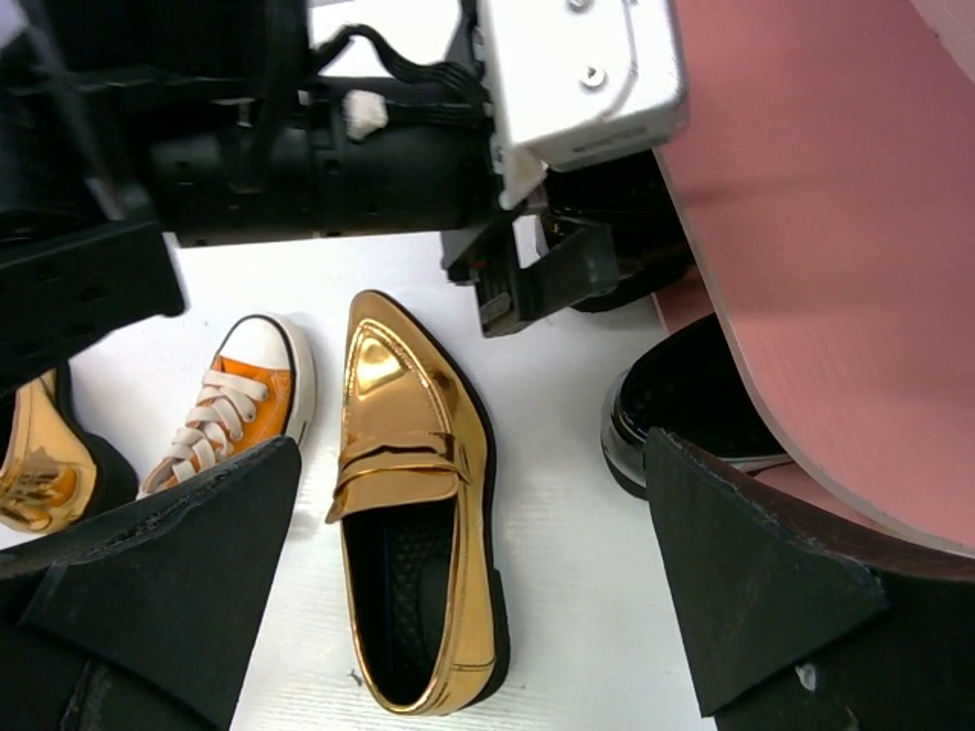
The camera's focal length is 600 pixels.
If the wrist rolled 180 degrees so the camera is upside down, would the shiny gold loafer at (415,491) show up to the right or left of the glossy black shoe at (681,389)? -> Right.
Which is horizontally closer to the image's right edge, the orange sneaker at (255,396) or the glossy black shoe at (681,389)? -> The glossy black shoe.
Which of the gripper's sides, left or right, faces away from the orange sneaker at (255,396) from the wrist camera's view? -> Right.
